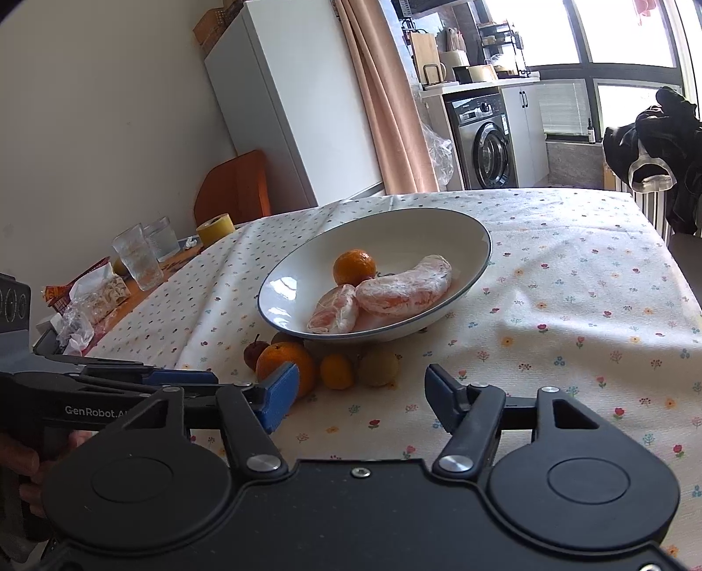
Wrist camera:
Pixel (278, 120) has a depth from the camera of 0.99 m.
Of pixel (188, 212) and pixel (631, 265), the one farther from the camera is pixel (188, 212).
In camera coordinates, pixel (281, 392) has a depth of 0.11 m.
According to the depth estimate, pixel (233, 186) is 1.24 m from the camera.
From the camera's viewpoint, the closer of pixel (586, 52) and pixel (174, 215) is pixel (174, 215).
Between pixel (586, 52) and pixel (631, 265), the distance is 2.58 m.
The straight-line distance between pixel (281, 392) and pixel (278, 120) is 1.11 m.
